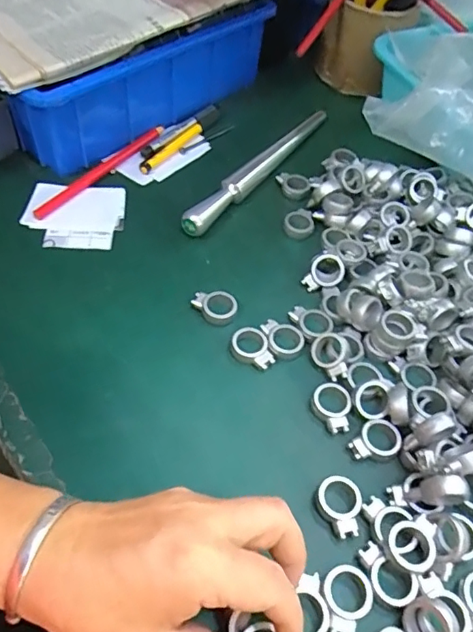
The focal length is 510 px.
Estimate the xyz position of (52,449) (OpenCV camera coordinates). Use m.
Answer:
(-0.113, 0.082, 0.312)

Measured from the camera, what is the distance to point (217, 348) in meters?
0.364

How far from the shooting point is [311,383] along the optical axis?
0.354 metres

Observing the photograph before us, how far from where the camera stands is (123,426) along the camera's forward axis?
0.326 metres

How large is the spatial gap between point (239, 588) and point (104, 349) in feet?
0.650

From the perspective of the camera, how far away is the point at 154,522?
225 millimetres

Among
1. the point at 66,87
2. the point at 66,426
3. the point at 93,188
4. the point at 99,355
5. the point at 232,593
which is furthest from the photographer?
the point at 93,188

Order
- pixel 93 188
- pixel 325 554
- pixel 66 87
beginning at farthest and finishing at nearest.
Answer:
pixel 93 188, pixel 66 87, pixel 325 554

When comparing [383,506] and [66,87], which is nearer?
[383,506]

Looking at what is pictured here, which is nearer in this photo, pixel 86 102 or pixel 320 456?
pixel 320 456

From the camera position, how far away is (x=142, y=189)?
46.3 centimetres

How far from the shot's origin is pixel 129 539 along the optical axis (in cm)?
21.7

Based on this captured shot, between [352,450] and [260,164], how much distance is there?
27.5 cm

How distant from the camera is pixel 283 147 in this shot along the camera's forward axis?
49.4 centimetres

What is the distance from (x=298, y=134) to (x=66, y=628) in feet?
1.500

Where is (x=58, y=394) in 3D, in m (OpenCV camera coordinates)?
(-0.117, 0.052, 0.335)

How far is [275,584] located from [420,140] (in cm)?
37.8

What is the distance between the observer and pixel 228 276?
407mm

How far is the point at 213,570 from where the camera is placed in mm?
207

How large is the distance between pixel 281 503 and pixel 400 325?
0.177 metres

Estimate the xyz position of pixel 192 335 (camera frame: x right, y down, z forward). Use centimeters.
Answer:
(-3.2, 1.4, 36.9)

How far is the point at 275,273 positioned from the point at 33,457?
21.9 centimetres

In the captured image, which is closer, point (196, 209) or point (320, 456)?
point (320, 456)
